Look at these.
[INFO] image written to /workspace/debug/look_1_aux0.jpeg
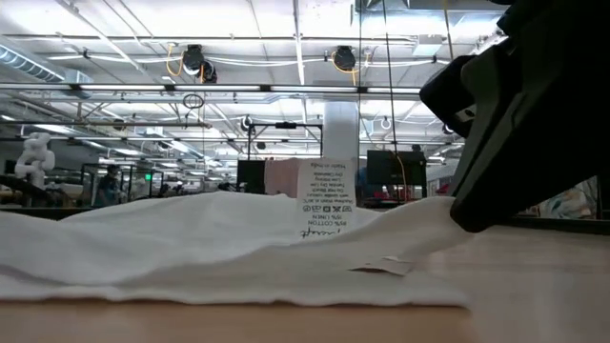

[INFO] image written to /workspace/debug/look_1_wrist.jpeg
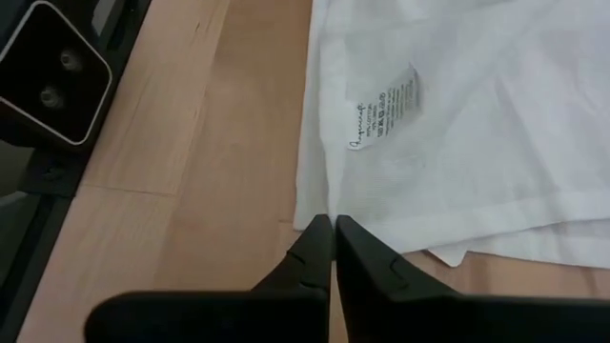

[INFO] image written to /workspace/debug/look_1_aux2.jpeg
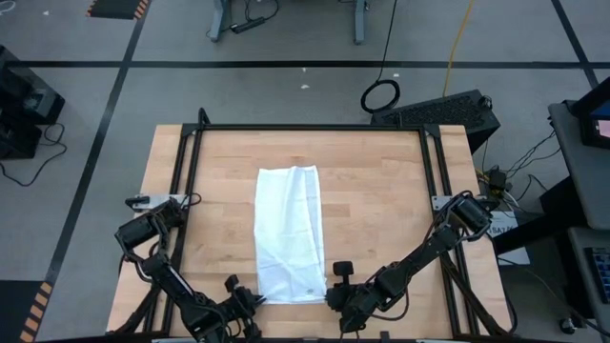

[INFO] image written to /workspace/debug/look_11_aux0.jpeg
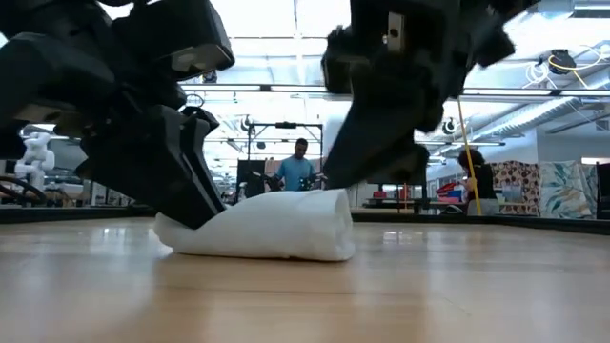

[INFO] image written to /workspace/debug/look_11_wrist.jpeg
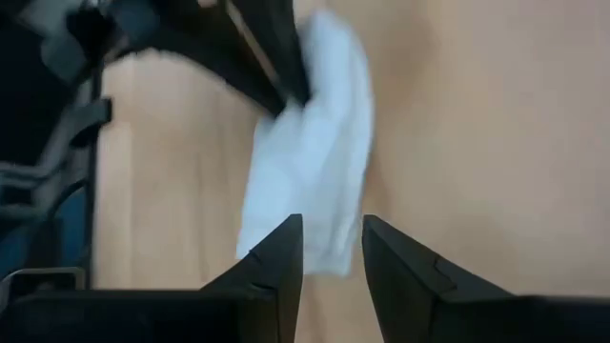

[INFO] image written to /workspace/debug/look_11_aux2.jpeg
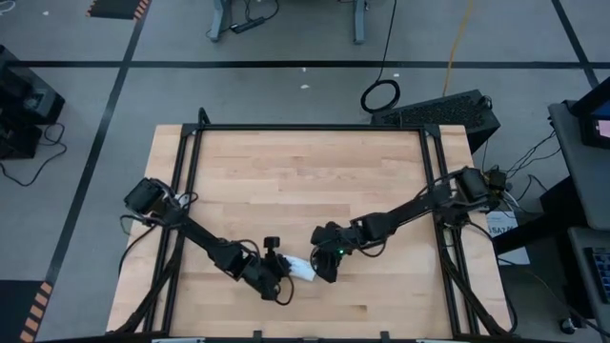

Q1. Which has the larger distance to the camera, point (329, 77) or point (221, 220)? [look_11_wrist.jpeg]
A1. point (221, 220)

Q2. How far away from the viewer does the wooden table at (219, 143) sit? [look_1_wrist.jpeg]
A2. 5.8 inches

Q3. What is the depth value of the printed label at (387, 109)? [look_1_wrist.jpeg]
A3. 5.9 inches

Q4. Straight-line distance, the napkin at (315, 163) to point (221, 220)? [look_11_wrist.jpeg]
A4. 3.4 inches

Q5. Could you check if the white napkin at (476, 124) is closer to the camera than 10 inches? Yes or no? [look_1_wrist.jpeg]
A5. yes

